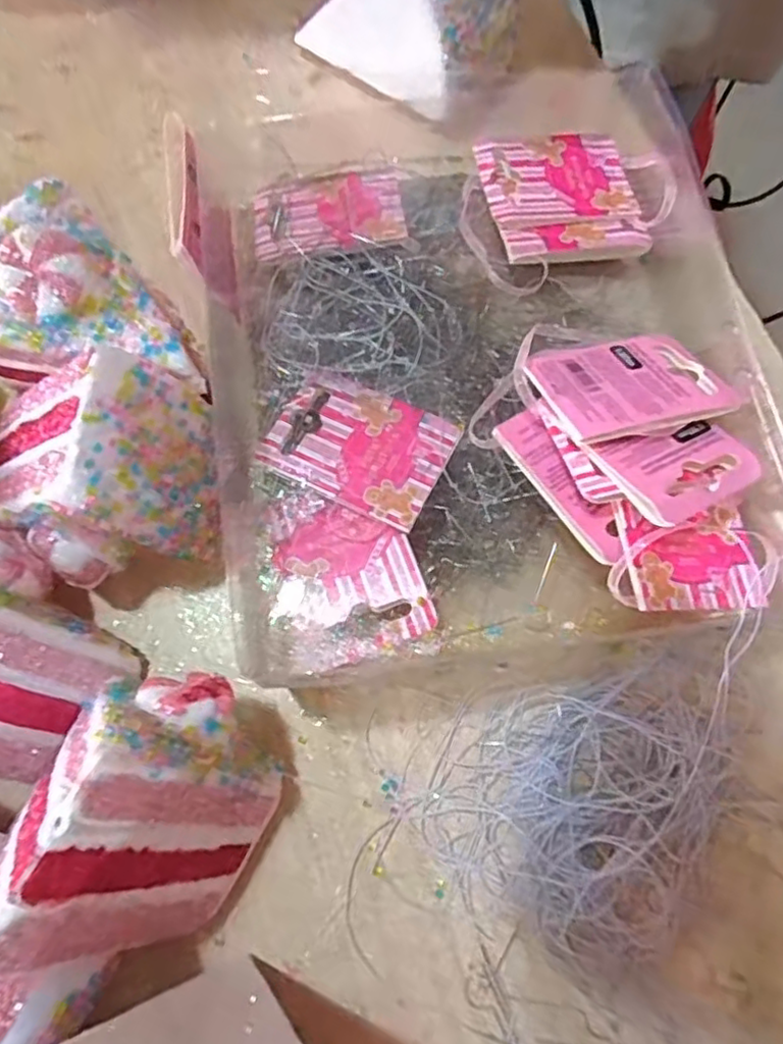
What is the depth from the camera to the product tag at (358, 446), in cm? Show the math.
Edges: (283, 409), (436, 484)
Real size across the view ≈ 5.8 cm
Size in the image = sqrt((436 - 283)^2 + (484 - 409)^2) = 170 px
Focal length ≈ 640 px
Distance from the camera = focal length * real size / size in the image = 640 * 5.8 / 170 = 21.8 cm
